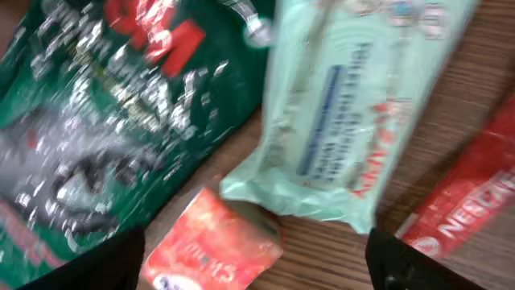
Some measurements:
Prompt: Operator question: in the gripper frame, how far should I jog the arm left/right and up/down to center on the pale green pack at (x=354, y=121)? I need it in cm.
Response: Right 4.2 cm / up 3.4 cm.

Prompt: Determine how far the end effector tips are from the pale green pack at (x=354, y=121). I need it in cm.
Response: 6.3 cm.

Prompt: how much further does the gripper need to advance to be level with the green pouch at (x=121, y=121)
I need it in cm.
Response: 7.0 cm.

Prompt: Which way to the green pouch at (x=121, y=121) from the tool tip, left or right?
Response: Left.

